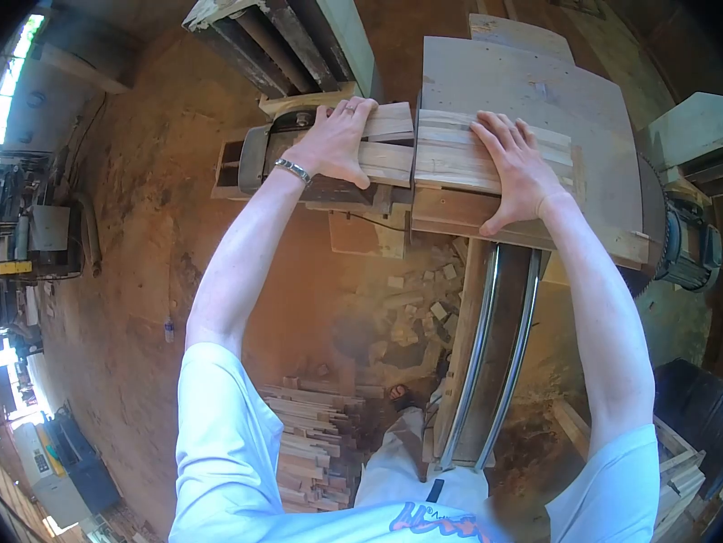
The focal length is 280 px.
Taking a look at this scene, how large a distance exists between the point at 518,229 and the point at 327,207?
1.821ft

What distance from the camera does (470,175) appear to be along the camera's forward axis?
0.35m

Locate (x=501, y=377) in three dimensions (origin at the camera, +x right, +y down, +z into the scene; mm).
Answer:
(320, 236, 542)

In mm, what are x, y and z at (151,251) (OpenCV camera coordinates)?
(-1492, -166, 1565)

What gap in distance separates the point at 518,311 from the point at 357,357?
84.3 centimetres

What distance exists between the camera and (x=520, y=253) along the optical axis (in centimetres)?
53.8

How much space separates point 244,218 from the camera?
28.2 centimetres

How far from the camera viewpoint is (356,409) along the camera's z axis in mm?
1040

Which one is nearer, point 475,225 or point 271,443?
point 271,443

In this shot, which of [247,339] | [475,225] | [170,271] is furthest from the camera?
[170,271]

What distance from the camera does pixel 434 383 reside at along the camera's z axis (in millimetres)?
1174

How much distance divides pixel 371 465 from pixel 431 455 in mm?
195

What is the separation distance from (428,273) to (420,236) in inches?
6.47

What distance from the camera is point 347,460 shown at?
89.4 centimetres

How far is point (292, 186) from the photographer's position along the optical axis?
1.013 feet

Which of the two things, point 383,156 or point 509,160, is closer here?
point 509,160

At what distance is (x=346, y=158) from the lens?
1.152ft

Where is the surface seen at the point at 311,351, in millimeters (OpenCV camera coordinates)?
(-242, 384, 1288)

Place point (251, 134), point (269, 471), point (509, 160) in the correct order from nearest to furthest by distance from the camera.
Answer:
point (269, 471) < point (509, 160) < point (251, 134)

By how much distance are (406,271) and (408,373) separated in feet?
1.53

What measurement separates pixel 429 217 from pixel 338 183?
0.17m

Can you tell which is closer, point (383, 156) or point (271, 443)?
point (271, 443)

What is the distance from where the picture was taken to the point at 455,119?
0.35m
